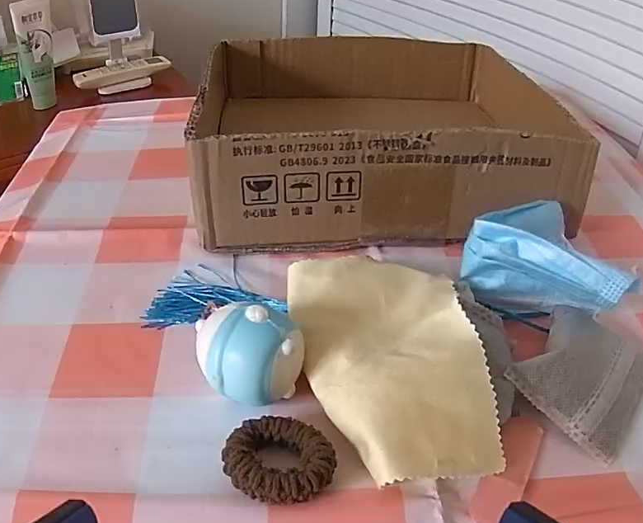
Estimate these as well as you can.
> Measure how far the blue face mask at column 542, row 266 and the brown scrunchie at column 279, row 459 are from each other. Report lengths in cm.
16.2
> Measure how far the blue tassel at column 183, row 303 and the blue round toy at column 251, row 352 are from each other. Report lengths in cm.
9.4
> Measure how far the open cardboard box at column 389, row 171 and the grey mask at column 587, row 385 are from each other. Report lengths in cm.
16.1
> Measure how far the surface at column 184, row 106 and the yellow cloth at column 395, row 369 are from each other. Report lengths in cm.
40.7
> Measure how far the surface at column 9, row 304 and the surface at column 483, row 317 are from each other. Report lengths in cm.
26.7
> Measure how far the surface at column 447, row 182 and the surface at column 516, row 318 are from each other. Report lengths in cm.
9.0
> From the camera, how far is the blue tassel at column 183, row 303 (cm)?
33.1
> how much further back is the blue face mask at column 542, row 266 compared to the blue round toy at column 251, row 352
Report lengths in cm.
4.9
